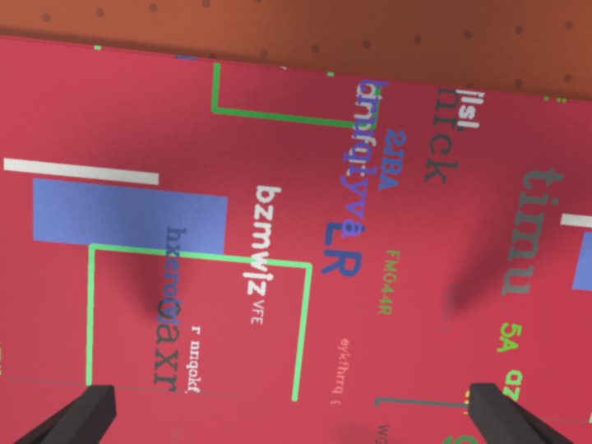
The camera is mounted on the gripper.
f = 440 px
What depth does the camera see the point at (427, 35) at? 4.9in
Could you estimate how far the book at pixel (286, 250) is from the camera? 4.9in
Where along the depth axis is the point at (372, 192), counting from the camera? 4.8in
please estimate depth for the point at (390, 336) 5.1in
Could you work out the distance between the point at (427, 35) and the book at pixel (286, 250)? 2.9in
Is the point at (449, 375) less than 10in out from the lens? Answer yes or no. yes
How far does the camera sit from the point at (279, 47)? 4.9in
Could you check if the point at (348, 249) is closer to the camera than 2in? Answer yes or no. no
